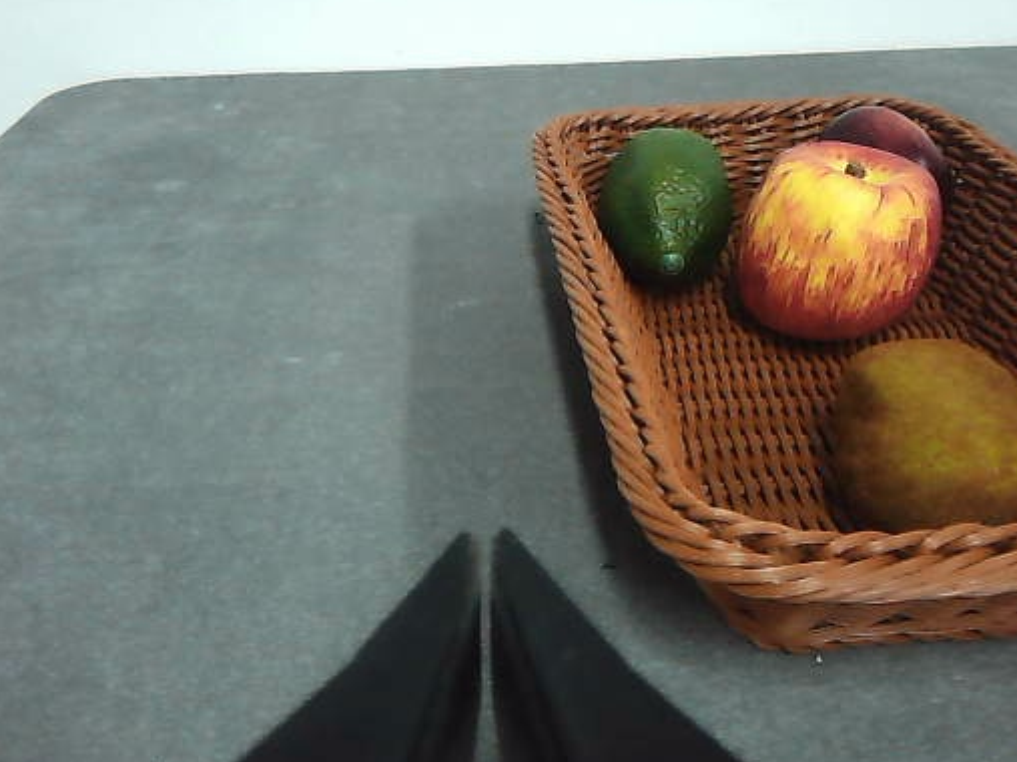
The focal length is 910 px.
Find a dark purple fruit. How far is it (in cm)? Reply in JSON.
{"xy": [891, 131], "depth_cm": 37.0}
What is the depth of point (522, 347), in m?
0.371
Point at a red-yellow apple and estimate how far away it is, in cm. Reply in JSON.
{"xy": [837, 237], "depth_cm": 31.4}
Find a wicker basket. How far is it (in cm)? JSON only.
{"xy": [672, 462], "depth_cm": 21.9}
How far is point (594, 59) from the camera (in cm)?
69.2
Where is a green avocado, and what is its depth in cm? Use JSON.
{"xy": [666, 199], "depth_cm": 36.1}
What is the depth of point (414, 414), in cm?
33.7
